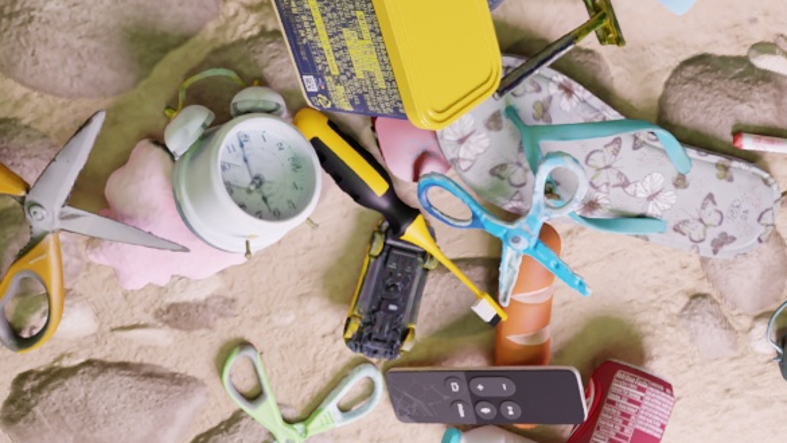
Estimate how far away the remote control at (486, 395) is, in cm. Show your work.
Edges: (388, 395), (586, 395)
Real size across the view ≈ 14.0 cm
Size in pixels = 586 − 388 = 198 px
Focal length ≈ 1230 px
Distance = focal length × real size / size in pixels = 1230 × 14.0 / 198 = 87.0 cm
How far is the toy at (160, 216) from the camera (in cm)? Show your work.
Edges: (138, 141), (231, 267)
Real size across the view ≈ 10.0 cm
Size in pixels = √((231 − 138)² + (267 − 141)²) = 157 px
Distance = focal length × real size / size in pixels = 1230 × 10.0 / 157 = 78.3 cm
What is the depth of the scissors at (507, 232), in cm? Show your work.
Edges: (417, 191), (587, 191)
Real size across the view ≈ 10.9 cm
Size in pixels = 587 − 417 = 170 px
Distance = focal length × real size / size in pixels = 1230 × 10.9 / 170 = 78.9 cm
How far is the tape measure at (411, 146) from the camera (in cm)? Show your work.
Edges: (390, 118), (411, 183)
Real size across the view ≈ 4.5 cm
Size in pixels = √((411 − 390)² + (183 − 118)²) = 68 px
Distance = focal length × real size / size in pixels = 1230 × 4.5 / 68 = 81.4 cm
